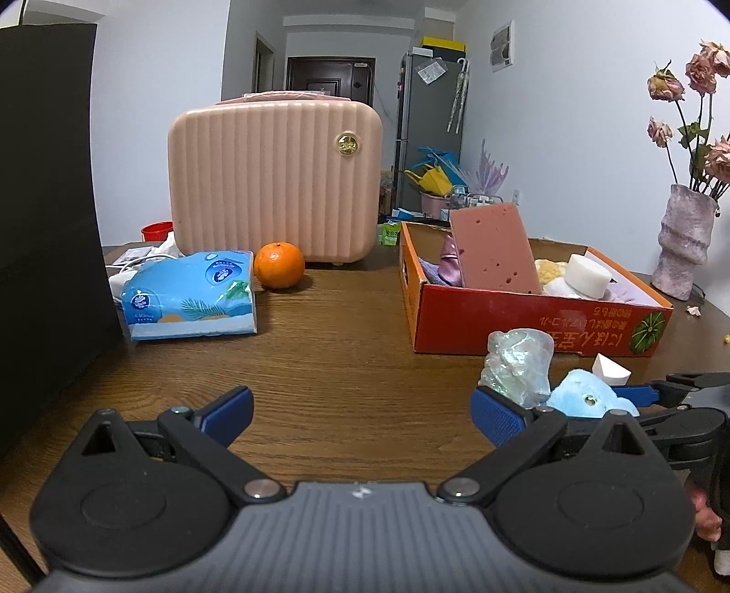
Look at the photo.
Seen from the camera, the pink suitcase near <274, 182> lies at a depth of 0.424 metres.
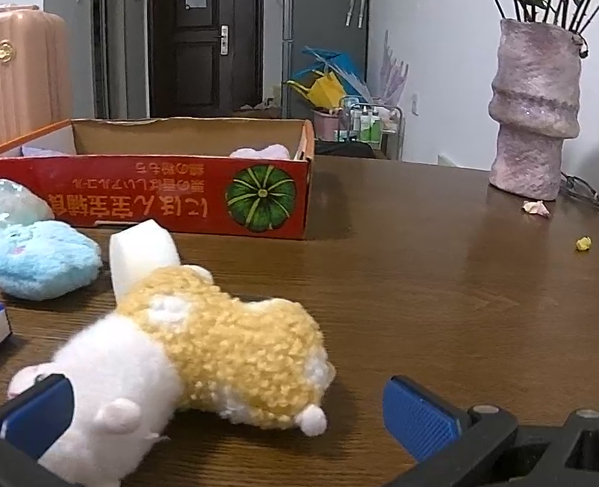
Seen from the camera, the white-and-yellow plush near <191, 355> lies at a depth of 0.187 metres.
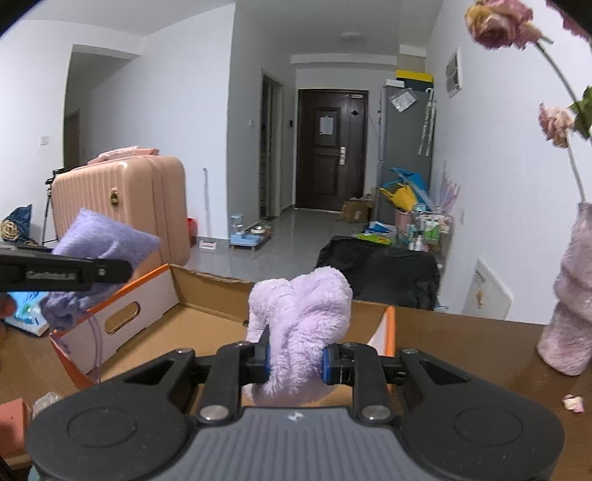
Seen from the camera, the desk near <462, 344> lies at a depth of 0.339 metres.
